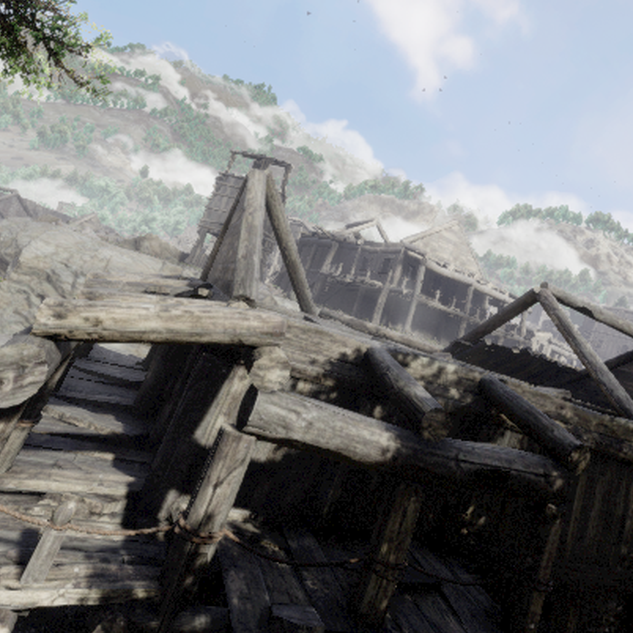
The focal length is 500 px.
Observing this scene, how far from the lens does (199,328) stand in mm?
5642

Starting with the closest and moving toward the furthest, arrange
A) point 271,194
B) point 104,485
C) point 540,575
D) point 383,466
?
point 383,466 → point 540,575 → point 104,485 → point 271,194

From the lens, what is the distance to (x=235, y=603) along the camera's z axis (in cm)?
582

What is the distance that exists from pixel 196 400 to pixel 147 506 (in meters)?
1.53

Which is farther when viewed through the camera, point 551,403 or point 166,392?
point 166,392

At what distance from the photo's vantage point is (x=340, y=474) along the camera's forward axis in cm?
817

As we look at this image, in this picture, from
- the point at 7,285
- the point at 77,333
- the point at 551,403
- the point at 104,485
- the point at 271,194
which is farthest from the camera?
the point at 7,285

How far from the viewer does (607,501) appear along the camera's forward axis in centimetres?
1005

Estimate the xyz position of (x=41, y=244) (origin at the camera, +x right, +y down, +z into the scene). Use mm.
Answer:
(-13804, -3758, 26461)

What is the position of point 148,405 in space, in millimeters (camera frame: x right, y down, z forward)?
(-3638, 1899, 11631)

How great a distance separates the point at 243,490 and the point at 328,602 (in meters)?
2.15

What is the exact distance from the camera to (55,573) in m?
5.44

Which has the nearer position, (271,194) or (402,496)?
(402,496)

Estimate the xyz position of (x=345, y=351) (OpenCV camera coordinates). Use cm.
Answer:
(50, 55, 828)

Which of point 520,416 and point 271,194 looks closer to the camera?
point 520,416

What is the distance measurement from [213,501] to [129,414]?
6.66m

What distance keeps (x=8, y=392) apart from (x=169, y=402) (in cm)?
592

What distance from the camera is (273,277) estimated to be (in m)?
56.1

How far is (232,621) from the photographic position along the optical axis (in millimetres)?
5525

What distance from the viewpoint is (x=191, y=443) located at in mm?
7530

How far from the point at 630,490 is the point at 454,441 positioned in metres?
6.29

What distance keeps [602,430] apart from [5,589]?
9857 mm

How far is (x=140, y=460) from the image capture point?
916 cm
